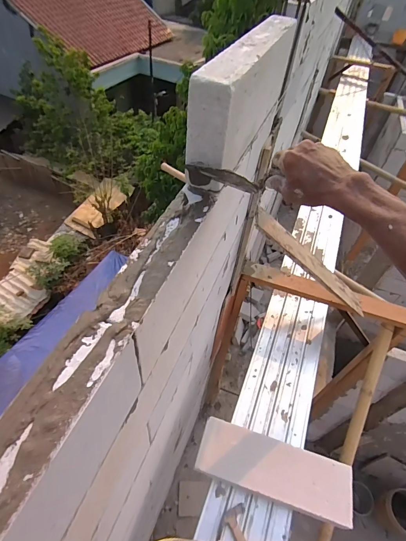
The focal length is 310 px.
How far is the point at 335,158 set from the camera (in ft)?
1.396

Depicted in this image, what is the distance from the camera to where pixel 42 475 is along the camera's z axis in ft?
0.978

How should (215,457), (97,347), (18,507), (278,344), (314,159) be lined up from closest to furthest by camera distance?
(18,507)
(97,347)
(314,159)
(215,457)
(278,344)

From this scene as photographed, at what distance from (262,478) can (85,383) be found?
109.8 centimetres

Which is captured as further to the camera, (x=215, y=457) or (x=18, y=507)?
(x=215, y=457)

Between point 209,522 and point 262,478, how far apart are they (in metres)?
0.235

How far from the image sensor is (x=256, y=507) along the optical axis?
3.729 feet

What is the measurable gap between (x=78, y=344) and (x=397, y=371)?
193.4cm

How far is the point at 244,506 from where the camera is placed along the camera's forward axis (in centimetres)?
113.1

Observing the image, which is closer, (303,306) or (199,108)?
(199,108)

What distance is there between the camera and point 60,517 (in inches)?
15.11

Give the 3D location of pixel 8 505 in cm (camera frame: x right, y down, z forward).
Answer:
(-17.5, 21.1, 28.0)

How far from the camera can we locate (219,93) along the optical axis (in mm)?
495

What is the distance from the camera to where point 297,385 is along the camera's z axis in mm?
1470

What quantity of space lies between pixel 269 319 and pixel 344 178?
4.550 feet

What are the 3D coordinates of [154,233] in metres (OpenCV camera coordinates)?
(-0.083, -0.064, 0.534)

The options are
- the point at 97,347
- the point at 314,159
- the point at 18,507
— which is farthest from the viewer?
the point at 314,159

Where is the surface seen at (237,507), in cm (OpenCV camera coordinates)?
(12.4, 85.9, 112.5)

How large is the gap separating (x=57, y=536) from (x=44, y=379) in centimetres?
22.3

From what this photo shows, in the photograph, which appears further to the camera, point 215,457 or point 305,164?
point 215,457

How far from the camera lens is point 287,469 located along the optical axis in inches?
46.76

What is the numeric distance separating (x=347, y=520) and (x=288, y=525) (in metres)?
0.204

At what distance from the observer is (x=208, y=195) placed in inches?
24.28
